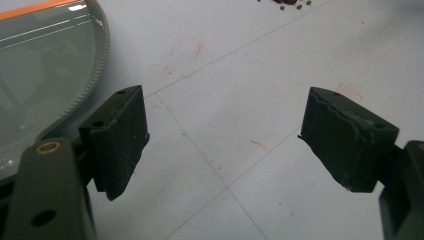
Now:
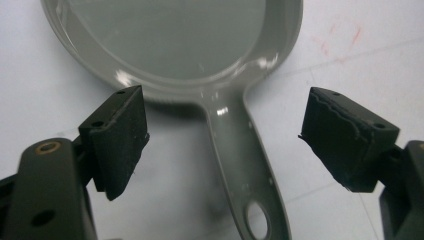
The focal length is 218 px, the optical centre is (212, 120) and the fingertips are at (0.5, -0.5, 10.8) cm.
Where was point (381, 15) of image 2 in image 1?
[218, 29]
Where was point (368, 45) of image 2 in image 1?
[212, 55]
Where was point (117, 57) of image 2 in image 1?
out of view
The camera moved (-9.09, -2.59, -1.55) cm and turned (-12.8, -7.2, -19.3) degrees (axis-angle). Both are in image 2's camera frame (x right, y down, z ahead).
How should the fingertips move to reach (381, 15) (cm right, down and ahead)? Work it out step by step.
In image 1: (218, 29)
Lens distortion: small
With the camera's turn undone = (218, 29) rotated by (12.8, 7.2, 19.3) degrees = (291, -24)
Parallax in x = 291 − 381 = -90 px
Pixels from centre = 291 − 212 = 79 px
Depth = (focal length × move right − pixels from centre × move ahead) ÷ parallax = (218 × (-9.09) − 79 × (-1.55)) ÷ (-90) = (-1981.62 − (-122.45)) ÷ (-90) = -1859.17 ÷ (-90) = 20.7 cm
Right of the camera ≈ 16.3 cm
Down from the camera ≈ -10.1 cm
From the fingertips = (right, down, depth) − fingertips = (16.3, -10.1, 20.7) − (0.5, -0.5, 10.8) = (15.8, -9.6, 9.9) cm
If I closed now, would that point be between the fingertips? no
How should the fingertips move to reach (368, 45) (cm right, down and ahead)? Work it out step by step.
In image 1: (212, 55)
Lens distortion: small
With the camera's turn undone = (212, 55) rotated by (12.8, 7.2, 19.3) degrees = (273, 6)
Parallax in x = 273 − 368 = -95 px
Pixels from centre = 273 − 212 = 61 px
Depth = (focal length × move right − pixels from centre × move ahead) ÷ parallax = (218 × (-9.09) − 61 × (-1.55)) ÷ (-95) = (-1981.62 − (-94.55)) ÷ (-95) = -1887.07 ÷ (-95) = 19.9 cm
Right of the camera ≈ 14.5 cm
Down from the camera ≈ -6.9 cm
From the fingertips = (right, down, depth) − fingertips = (14.5, -6.9, 19.9) − (0.5, -0.5, 10.8) = (14.0, -6.4, 9.1) cm
If I closed now, would that point be between the fingertips? no
